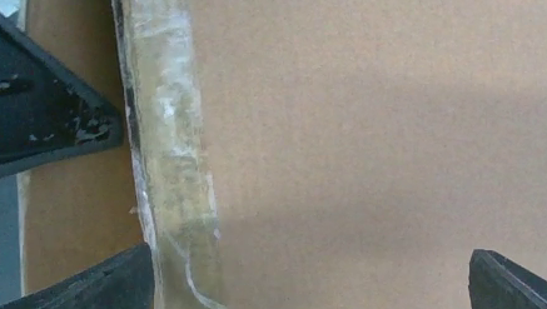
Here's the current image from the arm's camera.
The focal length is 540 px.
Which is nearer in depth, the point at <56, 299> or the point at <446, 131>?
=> the point at <56, 299>
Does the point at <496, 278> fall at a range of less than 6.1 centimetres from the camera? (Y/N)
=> N
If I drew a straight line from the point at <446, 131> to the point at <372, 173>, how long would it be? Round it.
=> 3 centimetres
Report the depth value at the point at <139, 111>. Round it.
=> 15 centimetres
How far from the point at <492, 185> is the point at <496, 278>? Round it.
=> 6 centimetres
